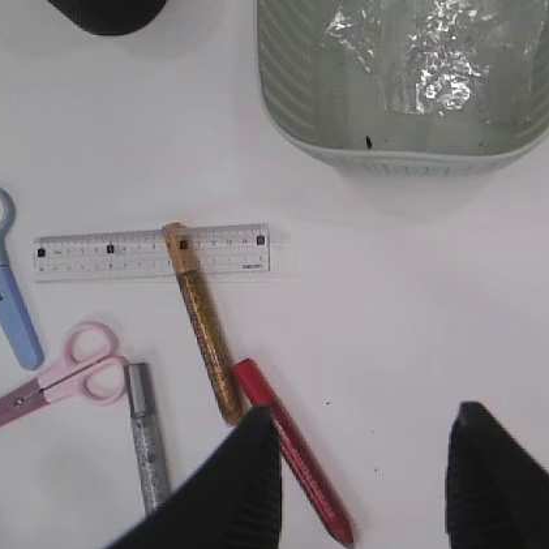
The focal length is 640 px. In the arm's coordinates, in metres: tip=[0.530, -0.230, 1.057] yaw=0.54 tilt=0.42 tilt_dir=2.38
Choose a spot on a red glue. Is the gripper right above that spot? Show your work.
Red glue: at (294, 453)
Where the gripper would land: (403, 318)
Gap right in the picture ~ -0.066 m
Gap up in the picture ~ -0.081 m
Picture right, in the arm's axes = (cos(yaw), sin(yaw)) = (cos(0.54), sin(0.54)) = (0.858, 0.514)
Picture up, in the arm's axes = (-sin(yaw), cos(yaw)) = (-0.514, 0.858)
Move = gap right * picture right + gap up * picture up = -0.066 * (0.858, 0.514) + (-0.081) * (-0.514, 0.858) = (-0.015, -0.103) m
Goal = tip + move = (0.530, -0.230) + (-0.015, -0.103) = (0.515, -0.333) m
Length of the move = sqrt((-0.015)**2 + (-0.103)**2) = 0.104 m
Lined up (within 0.02 m)? 0.104 >= 0.02, so no
